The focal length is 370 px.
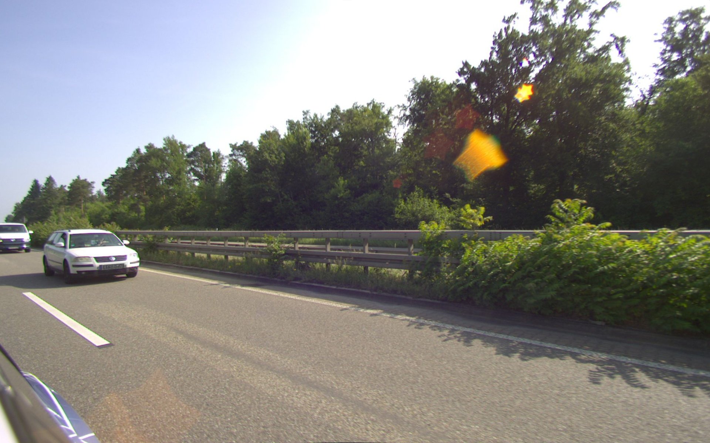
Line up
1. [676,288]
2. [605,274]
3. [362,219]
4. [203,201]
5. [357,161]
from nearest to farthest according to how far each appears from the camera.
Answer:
1. [676,288]
2. [605,274]
3. [362,219]
4. [357,161]
5. [203,201]

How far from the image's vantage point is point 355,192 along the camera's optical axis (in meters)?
45.8

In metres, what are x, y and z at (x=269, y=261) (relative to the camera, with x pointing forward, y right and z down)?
(11.87, -2.57, 1.30)

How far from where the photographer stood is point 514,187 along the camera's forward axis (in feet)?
104

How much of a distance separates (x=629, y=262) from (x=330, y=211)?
129 ft

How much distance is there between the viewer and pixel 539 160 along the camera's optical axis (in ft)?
93.6

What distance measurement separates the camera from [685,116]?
2466 centimetres

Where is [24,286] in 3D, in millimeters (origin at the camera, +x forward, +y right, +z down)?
(9784, -8612, 1717)

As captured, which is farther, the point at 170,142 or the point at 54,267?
the point at 170,142

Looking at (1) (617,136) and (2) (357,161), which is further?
(2) (357,161)

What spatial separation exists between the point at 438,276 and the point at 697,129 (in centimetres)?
2955

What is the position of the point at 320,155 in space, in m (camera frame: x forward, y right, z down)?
(52.90, -4.16, -8.99)

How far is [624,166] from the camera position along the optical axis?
27033 millimetres

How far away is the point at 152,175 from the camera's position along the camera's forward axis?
74.4m

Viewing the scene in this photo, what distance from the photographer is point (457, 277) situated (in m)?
7.01

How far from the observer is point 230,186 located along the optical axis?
67.3m

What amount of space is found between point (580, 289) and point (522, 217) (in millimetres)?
28069

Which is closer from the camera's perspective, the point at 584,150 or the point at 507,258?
the point at 507,258

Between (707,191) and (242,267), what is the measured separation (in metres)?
28.8

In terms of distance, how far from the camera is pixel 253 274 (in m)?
10.5

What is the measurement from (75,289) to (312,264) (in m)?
5.94

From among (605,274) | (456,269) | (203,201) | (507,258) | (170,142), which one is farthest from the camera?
(170,142)

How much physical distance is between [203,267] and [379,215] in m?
29.6
